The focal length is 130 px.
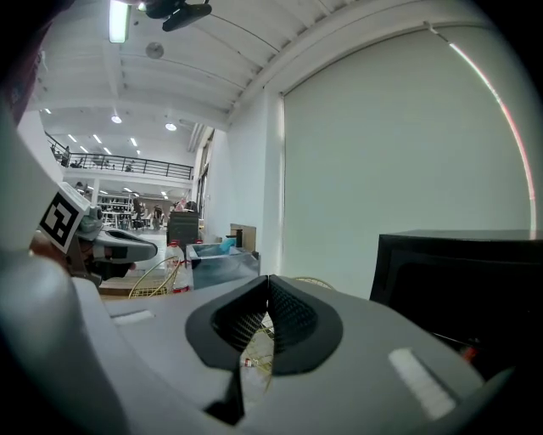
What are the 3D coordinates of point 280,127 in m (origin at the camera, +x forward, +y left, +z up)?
(1.260, -0.153, 0.919)

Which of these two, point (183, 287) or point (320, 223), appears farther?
point (183, 287)

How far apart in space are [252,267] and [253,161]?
102.1cm

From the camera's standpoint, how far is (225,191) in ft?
6.126

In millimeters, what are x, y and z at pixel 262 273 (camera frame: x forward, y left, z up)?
(1046, 34, -538)

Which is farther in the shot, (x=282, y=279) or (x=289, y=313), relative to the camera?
(x=282, y=279)

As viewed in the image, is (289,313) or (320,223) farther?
(320,223)

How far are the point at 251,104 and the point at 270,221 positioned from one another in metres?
1.607

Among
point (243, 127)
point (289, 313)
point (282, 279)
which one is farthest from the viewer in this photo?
point (243, 127)

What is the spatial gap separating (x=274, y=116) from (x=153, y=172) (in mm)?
6341

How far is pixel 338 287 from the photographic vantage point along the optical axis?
728mm

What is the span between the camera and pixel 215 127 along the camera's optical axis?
2019 millimetres

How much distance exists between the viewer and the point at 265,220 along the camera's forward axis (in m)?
1.095

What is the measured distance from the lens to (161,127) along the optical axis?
441.2 cm

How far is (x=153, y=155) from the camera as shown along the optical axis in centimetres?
453.3

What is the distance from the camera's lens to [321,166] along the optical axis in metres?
0.906

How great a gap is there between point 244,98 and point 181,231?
2.254m

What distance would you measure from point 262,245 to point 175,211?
5.654 ft

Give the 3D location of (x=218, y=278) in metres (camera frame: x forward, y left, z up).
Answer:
(0.819, 0.339, -0.471)

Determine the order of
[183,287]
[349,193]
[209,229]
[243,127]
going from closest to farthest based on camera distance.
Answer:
[349,193], [183,287], [243,127], [209,229]

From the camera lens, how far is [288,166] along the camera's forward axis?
1191 mm

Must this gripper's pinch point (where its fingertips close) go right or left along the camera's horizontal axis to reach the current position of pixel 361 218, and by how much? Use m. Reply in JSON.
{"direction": "right", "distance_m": 0.581}

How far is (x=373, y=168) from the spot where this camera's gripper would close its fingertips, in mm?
882

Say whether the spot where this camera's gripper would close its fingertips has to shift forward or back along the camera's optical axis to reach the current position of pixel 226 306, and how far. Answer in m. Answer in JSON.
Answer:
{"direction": "back", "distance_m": 0.045}

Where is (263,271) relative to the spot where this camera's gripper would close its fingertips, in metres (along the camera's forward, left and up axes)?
(0.945, 0.019, -0.464)

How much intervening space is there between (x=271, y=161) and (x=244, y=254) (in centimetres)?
86.8

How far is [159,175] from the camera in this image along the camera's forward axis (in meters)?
4.812
